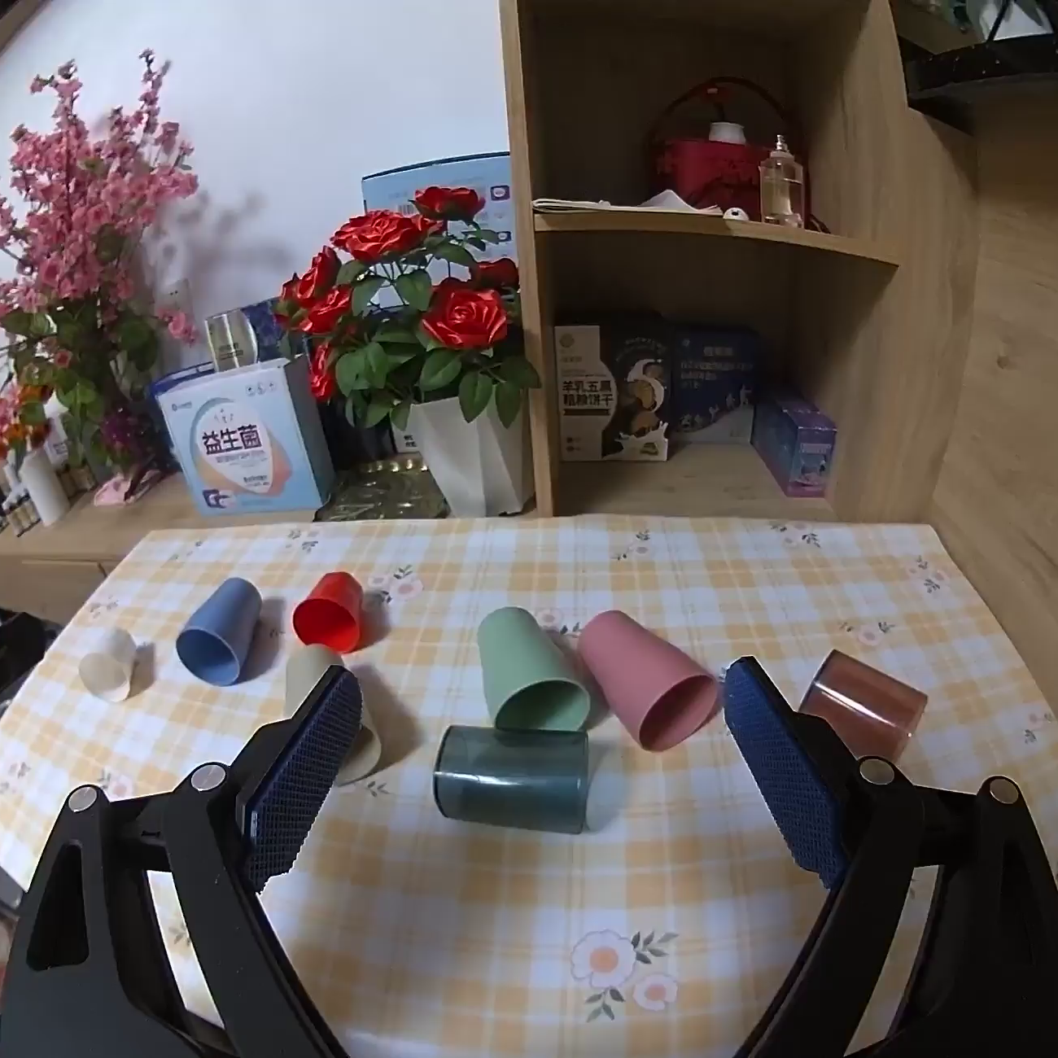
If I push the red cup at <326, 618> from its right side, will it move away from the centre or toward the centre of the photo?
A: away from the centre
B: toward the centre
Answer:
A
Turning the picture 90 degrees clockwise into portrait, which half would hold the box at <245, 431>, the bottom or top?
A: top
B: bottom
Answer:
A
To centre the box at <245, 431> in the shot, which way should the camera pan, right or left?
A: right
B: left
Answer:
B
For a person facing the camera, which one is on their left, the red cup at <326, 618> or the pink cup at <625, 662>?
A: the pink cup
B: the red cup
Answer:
A
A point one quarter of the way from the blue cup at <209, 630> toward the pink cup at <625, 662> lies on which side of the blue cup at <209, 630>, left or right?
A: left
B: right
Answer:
B
